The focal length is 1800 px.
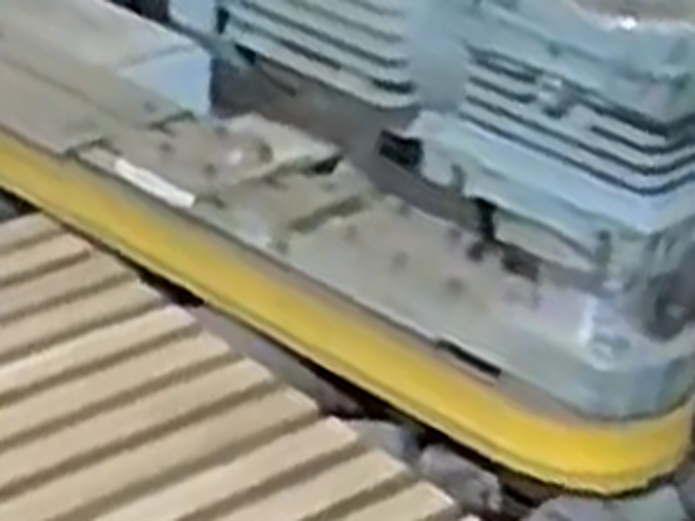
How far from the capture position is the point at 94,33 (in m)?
1.330

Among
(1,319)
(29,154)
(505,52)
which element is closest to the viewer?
(505,52)

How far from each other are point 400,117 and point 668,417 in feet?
0.634

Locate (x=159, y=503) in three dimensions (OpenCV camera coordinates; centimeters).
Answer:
(-7.9, 10.2, 76.1)

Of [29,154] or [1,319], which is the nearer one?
[1,319]

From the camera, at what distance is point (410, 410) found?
2.763 feet

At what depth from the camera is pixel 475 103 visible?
0.770 metres

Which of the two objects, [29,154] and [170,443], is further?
[29,154]

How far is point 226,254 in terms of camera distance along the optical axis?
2.974 feet

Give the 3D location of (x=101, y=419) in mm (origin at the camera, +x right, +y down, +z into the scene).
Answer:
(-110, 71, 807)

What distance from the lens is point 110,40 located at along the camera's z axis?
4.352 feet

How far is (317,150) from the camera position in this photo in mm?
1000

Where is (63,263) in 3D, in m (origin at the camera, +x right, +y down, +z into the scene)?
(-0.145, 0.002, 0.929)

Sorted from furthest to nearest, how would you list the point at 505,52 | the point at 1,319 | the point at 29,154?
1. the point at 29,154
2. the point at 1,319
3. the point at 505,52

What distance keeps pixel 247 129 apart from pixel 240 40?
8.5cm

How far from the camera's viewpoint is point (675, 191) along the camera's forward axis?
71.8 cm

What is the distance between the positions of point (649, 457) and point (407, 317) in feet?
0.467

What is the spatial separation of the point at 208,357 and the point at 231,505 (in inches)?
4.48

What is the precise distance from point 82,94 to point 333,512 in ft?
1.276

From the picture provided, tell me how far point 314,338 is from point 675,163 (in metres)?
0.236

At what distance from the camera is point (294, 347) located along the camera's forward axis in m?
0.890

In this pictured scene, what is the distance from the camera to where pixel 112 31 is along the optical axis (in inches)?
52.45

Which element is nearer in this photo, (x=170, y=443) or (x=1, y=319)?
(x=170, y=443)
